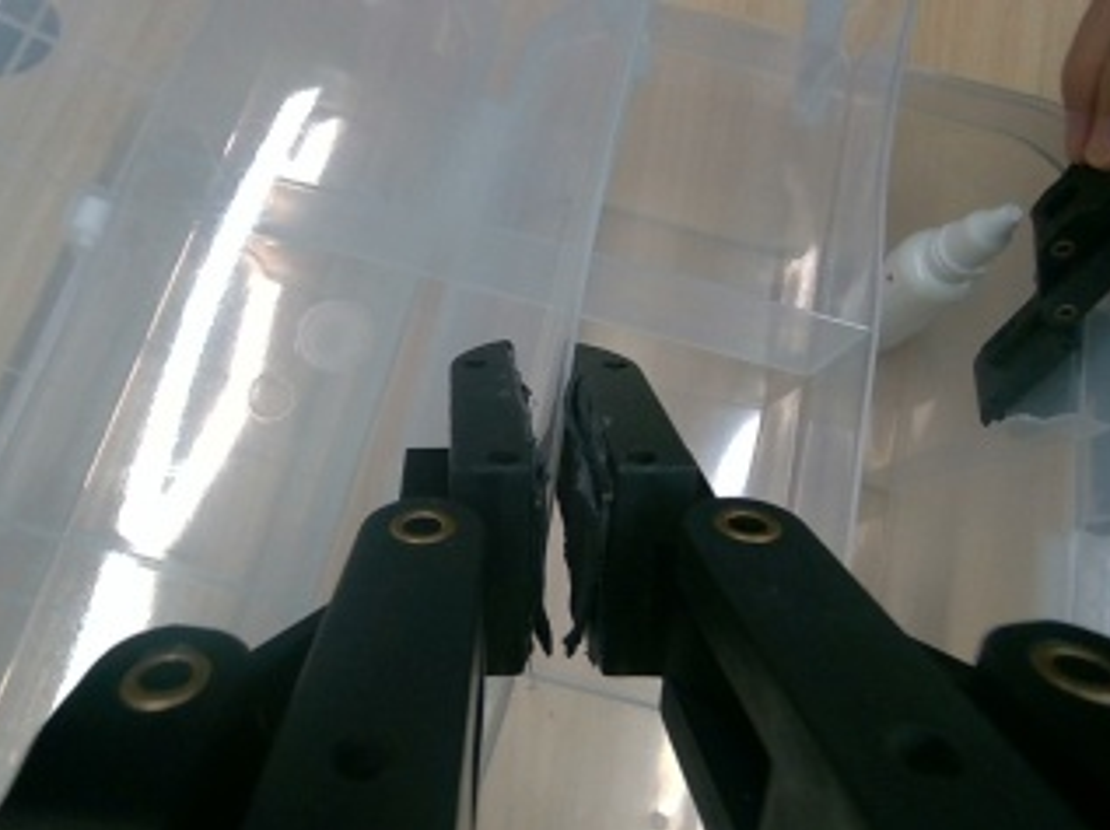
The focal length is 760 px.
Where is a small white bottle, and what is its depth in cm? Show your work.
Location: (943, 253)
Opposite edges: (884, 306), (1015, 207)
Size in the image = √((1015 - 884)² + (306 - 207)²) = 164 px
True size ≈ 5.4 cm
Distance = focal length × true size / size in the image = 760 × 5.4 / 164 = 25.0 cm
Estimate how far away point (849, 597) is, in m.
0.067
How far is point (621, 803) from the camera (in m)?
0.268
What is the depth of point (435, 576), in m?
0.071
